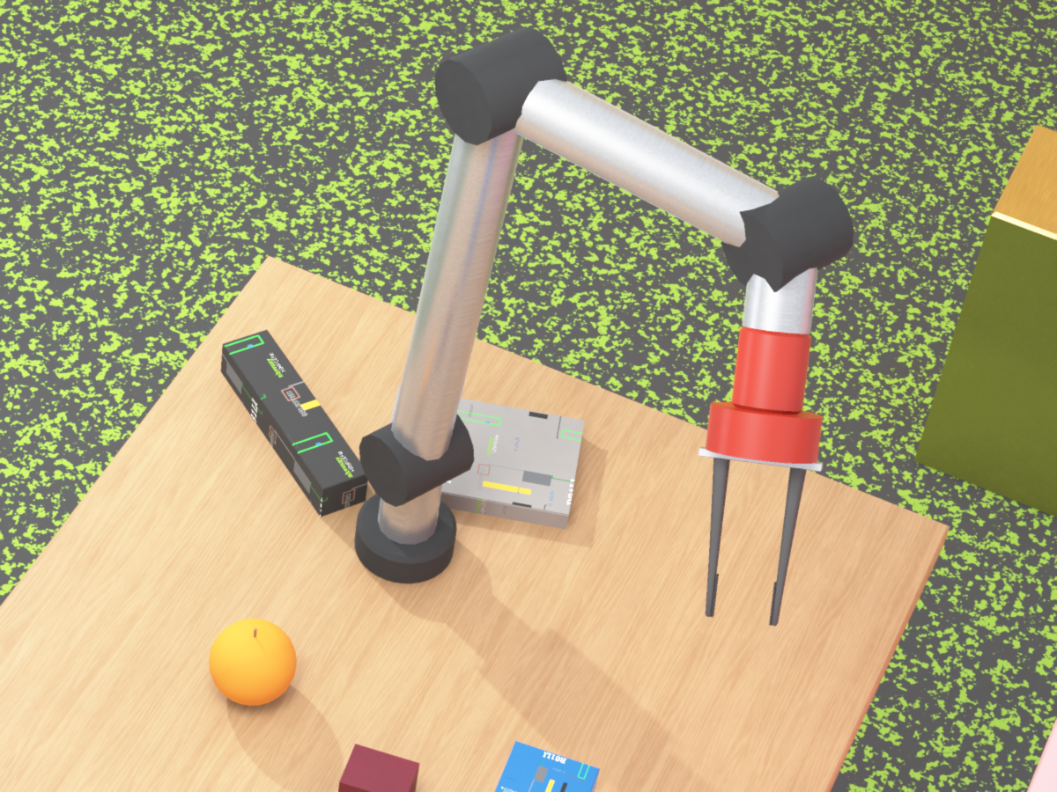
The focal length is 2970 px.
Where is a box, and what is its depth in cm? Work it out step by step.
Pixel: (294, 422)
Edge pixels: (268, 439), (319, 405)
Apparent size = sqrt((319 - 268)^2 + (439 - 405)^2) = 61 px
Real size: about 5.5 cm
Distance from the camera = focal length * real size / apparent size = 2970 * 5.5 / 61 = 267.8 cm
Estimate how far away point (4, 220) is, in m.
3.829
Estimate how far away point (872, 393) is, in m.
3.799
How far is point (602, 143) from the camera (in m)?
2.175
